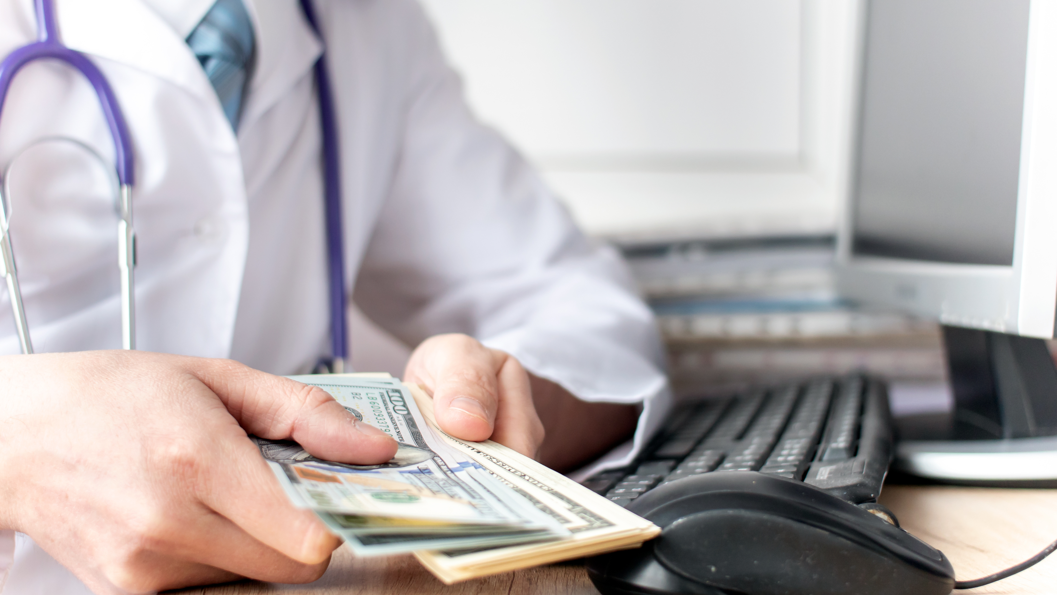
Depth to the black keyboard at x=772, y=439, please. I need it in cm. 41.2 cm
